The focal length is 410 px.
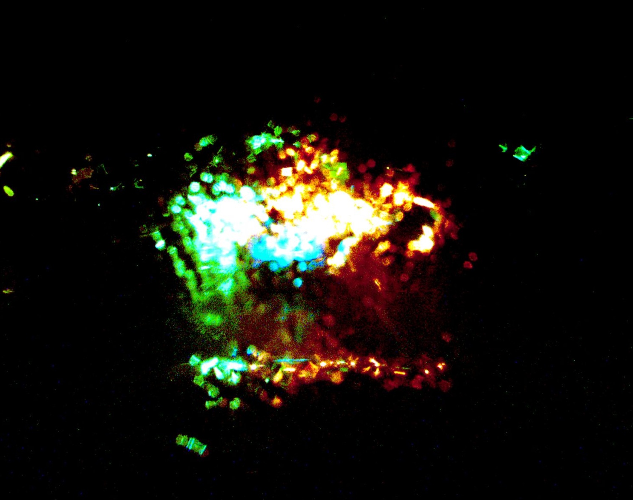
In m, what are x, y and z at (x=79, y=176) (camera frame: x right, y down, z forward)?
(-10.85, -3.27, 18.26)

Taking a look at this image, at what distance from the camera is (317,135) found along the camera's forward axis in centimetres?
5076

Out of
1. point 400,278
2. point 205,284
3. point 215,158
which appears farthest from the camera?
point 215,158

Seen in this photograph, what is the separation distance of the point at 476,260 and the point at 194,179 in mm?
49080

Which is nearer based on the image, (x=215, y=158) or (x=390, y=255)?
(x=390, y=255)

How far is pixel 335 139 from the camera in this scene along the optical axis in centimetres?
5089

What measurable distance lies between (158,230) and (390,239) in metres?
14.4

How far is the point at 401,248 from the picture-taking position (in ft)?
39.4

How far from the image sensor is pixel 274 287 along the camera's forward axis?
7845 mm

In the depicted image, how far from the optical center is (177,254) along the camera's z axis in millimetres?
11962

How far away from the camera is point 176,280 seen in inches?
317

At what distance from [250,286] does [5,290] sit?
177 inches

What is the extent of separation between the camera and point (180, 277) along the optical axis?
8.47 metres

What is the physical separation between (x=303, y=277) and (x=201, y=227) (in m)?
22.0

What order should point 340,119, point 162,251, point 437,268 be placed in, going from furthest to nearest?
point 340,119, point 162,251, point 437,268

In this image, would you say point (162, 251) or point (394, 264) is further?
point (162, 251)

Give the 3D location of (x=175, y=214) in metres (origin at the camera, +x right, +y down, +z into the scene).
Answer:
(-10.92, -2.68, 31.66)

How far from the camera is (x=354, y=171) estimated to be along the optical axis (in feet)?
157

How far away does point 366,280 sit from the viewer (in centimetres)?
788

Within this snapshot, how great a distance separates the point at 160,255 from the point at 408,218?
285 inches

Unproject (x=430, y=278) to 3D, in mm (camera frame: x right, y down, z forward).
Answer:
(2201, 514, 8156)

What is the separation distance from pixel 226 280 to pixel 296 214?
183cm

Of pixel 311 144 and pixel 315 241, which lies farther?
pixel 311 144
